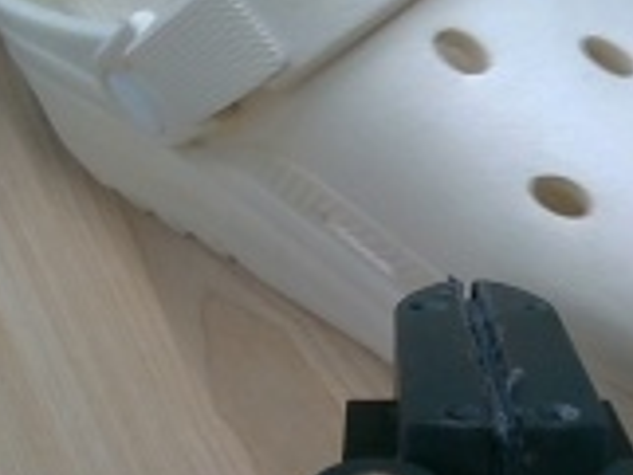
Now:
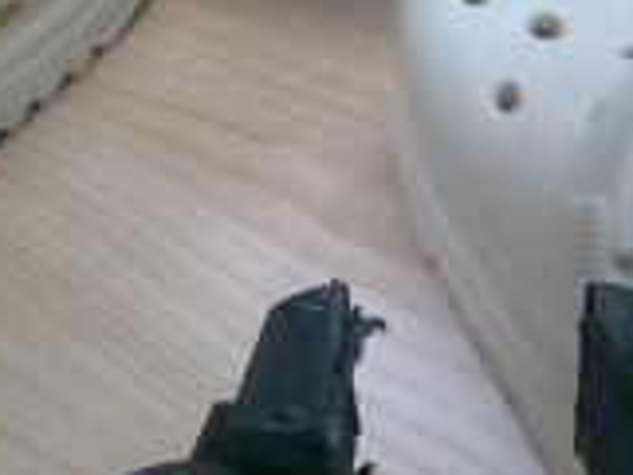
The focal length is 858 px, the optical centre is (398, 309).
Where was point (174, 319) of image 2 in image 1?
out of view
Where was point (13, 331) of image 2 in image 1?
out of view
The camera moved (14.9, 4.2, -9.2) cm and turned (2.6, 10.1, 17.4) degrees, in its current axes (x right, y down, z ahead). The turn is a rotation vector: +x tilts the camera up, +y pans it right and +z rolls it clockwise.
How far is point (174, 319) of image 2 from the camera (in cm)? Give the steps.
Same point in image 1: out of view, so can't triangulate
Depth: about 23.7 cm
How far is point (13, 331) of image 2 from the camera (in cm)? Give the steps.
Same point in image 1: out of view, so can't triangulate
Depth: about 24.7 cm
